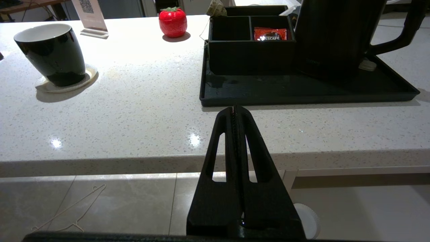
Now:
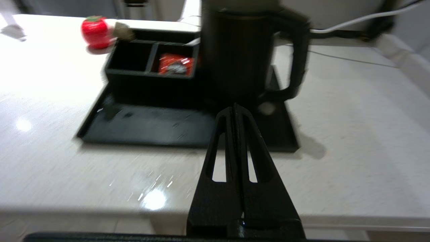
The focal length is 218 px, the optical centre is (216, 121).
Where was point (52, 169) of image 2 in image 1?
[187, 125]
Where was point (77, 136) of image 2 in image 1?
[199, 98]
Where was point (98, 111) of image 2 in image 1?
[203, 80]
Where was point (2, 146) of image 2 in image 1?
[133, 110]
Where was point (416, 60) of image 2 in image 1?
out of view
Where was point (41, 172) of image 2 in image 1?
[178, 127]
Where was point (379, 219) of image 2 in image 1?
out of view
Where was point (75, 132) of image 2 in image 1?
[193, 96]
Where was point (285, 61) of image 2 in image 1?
hidden
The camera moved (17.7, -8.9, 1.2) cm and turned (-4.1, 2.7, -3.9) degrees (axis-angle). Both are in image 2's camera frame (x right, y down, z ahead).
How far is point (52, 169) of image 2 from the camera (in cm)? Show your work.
Match in image 1: (187, 125)
Lens distortion: small
With the camera's turn undone = (187, 125) rotated by (4.1, -2.7, 3.9) degrees = (177, 107)
Parallax in x = 177 - 52 = 125 px
Pixels from centre = 177 - 216 = -39 px
Depth = (focal length * move right - pixels from centre * move ahead) / parallax = (218 * 17.7 - (-39) * 1.2) / 125 = (3858.6 - (-46.8)) / 125 = 3905.4 / 125 = 31.2 cm
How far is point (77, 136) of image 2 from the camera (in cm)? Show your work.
Match in image 1: (199, 98)
Lens distortion: small
With the camera's turn undone = (199, 98) rotated by (4.1, -2.7, 3.9) degrees = (191, 80)
Parallax in x = 191 - 77 = 114 px
Pixels from centre = 191 - 216 = -25 px
Depth = (focal length * move right - pixels from centre * move ahead) / parallax = (218 * 17.7 - (-25) * 1.2) / 114 = (3858.6 - (-30)) / 114 = 3888.6 / 114 = 34.1 cm
